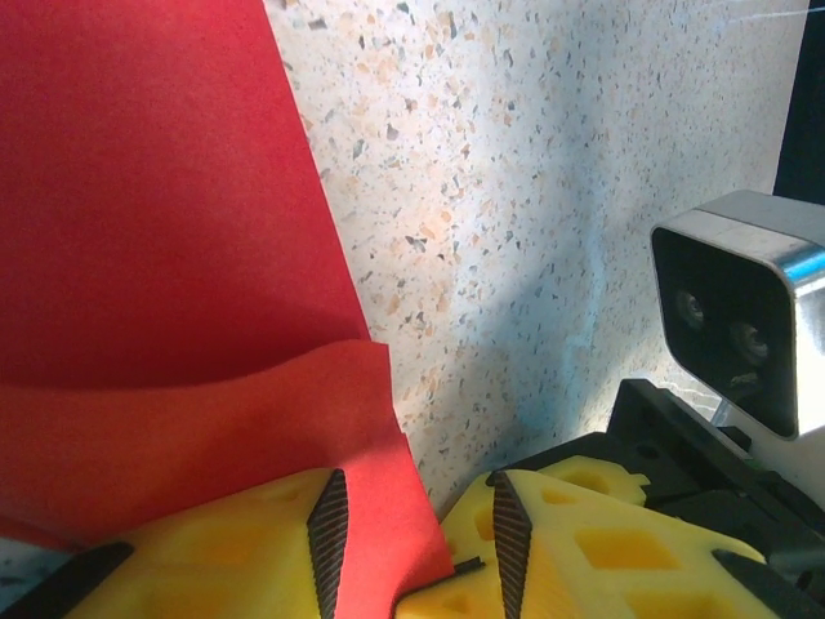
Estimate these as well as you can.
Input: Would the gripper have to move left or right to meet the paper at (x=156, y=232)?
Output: Left, I think.
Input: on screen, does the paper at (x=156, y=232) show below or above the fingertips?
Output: In the photo, the paper at (x=156, y=232) is above the fingertips.
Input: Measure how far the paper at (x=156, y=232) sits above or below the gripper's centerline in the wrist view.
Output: 5.3cm up in the wrist view.
